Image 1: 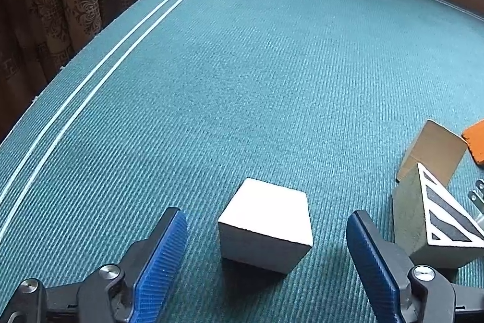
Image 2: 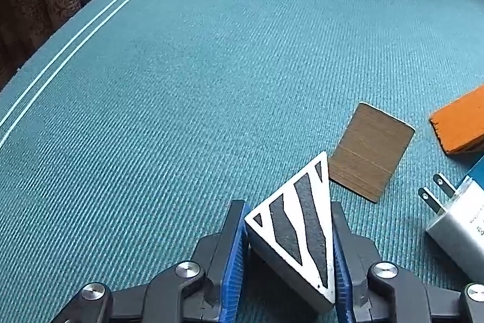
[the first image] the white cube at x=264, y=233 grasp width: 3 centimetres
